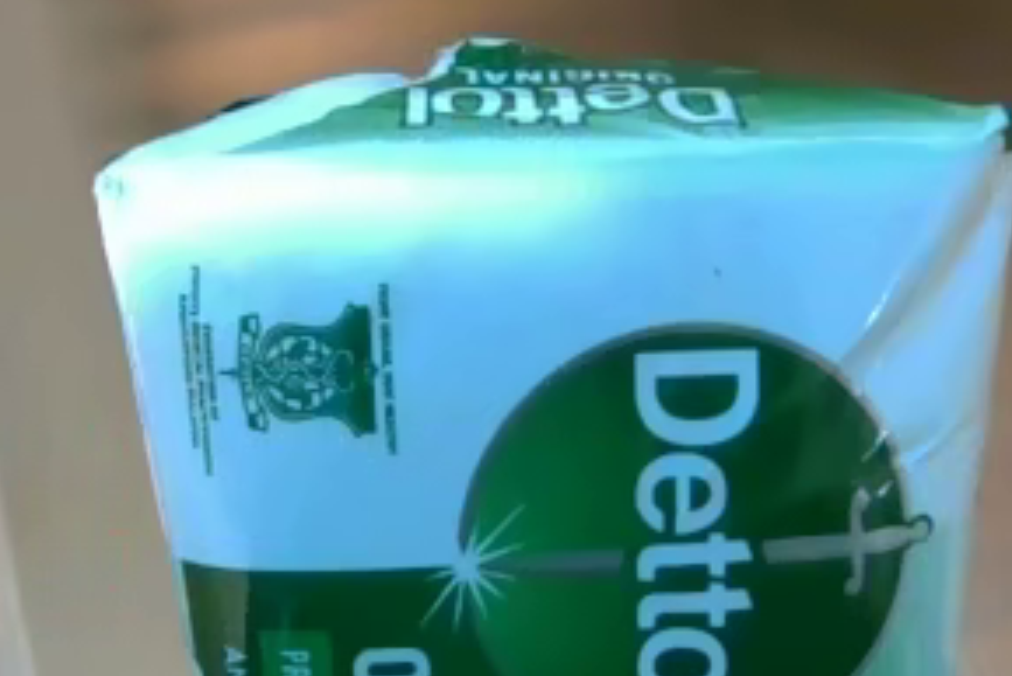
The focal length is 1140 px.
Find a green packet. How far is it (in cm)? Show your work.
Location: (558, 306)
Edges: (166, 525), (968, 525)
Size in the image = 968 - 166 = 802 px
Physical size ≈ 4.7 cm
Distance = focal length * physical size / size in the image = 1140 * 4.7 / 802 = 6.7 cm
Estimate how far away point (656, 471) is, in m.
0.064
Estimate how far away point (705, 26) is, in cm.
25.4
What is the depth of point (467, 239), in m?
0.061
